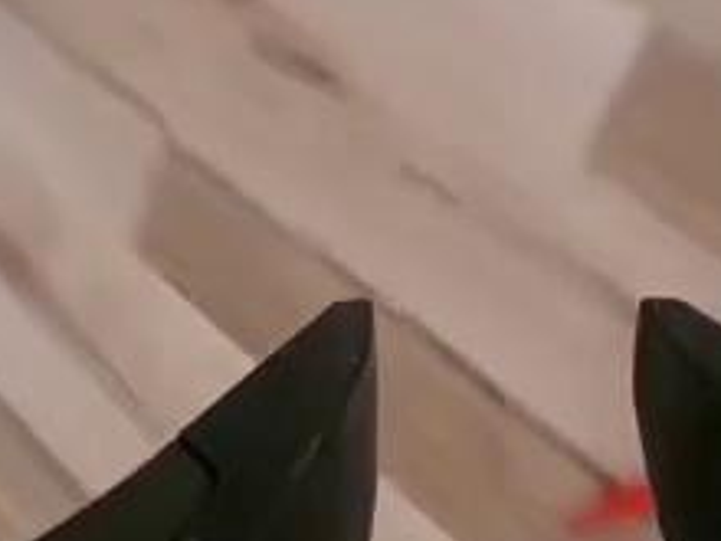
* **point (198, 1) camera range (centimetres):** 25.2
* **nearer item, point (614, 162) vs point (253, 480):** point (253, 480)
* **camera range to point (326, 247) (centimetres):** 24.9
